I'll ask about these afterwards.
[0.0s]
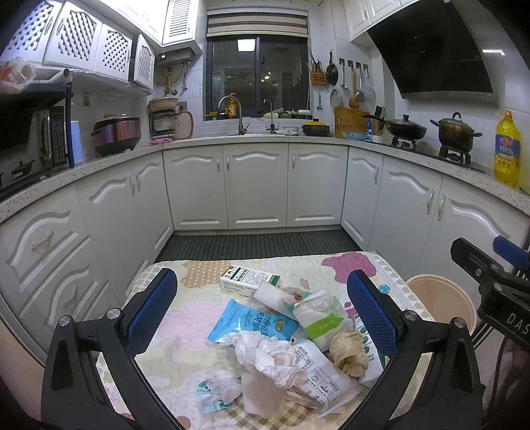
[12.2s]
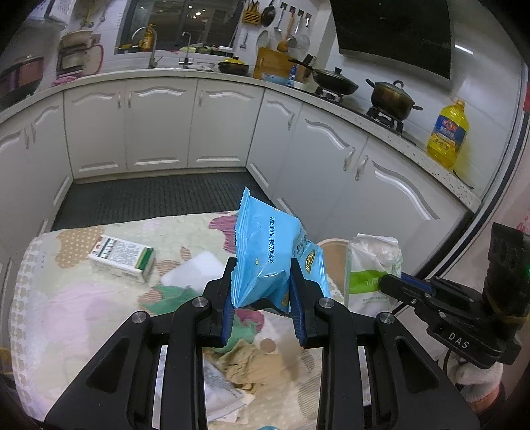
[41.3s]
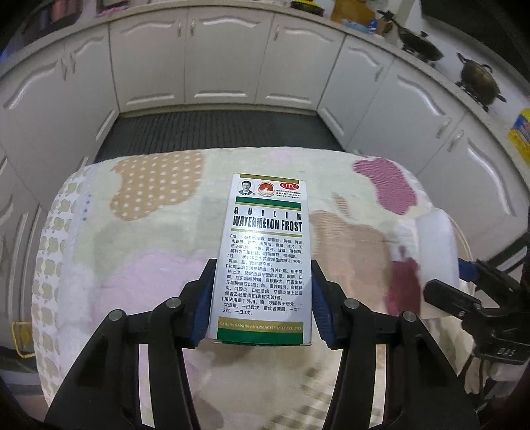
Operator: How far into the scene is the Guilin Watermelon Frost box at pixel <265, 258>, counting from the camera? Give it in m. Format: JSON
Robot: {"result_m": 0.10}
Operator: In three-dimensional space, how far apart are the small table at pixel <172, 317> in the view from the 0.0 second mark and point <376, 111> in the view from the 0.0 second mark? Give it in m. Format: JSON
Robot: {"result_m": 1.92}
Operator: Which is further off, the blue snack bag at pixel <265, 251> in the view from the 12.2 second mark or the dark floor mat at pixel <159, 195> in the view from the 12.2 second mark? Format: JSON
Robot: {"result": "dark floor mat"}
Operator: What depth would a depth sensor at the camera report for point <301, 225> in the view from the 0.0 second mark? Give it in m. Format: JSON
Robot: {"result_m": 1.64}
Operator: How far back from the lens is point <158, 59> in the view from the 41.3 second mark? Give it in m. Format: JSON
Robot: {"result_m": 0.78}
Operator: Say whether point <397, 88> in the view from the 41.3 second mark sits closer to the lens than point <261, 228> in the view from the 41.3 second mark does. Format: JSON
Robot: {"result": false}
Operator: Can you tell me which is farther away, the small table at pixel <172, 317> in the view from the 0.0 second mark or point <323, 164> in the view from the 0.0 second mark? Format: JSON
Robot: {"result": "point <323, 164> in the view from the 0.0 second mark"}
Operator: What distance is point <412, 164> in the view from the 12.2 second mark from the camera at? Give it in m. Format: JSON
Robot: {"result_m": 0.51}
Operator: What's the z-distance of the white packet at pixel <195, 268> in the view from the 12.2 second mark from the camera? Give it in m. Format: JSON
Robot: {"result_m": 0.27}
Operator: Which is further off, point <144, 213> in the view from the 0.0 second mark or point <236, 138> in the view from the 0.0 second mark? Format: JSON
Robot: {"result": "point <236, 138> in the view from the 0.0 second mark"}
